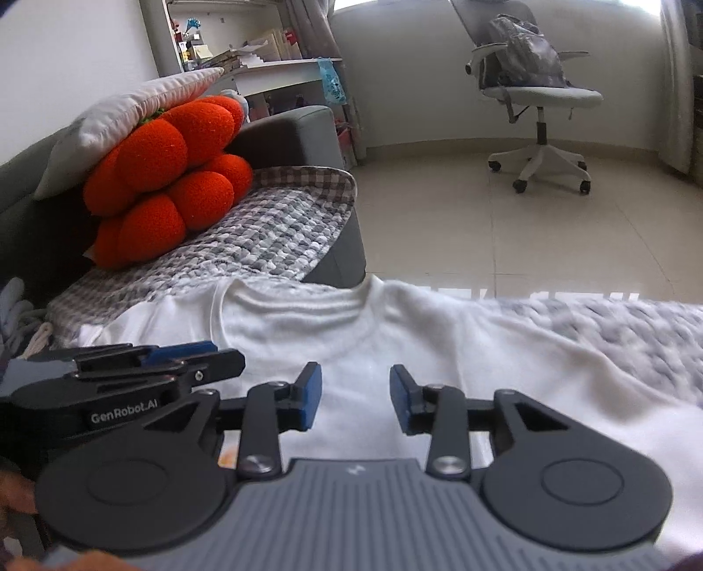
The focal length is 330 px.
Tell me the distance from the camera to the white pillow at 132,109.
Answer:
roughly 16.3 inches
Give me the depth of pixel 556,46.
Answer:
roughly 47.0 inches
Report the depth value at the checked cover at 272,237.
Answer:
roughly 20.1 inches
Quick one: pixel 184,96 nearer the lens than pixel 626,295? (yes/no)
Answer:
yes
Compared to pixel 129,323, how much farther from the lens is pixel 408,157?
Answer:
roughly 66.4 inches
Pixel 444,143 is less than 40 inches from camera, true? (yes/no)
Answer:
no
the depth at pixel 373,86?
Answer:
roughly 69.4 inches
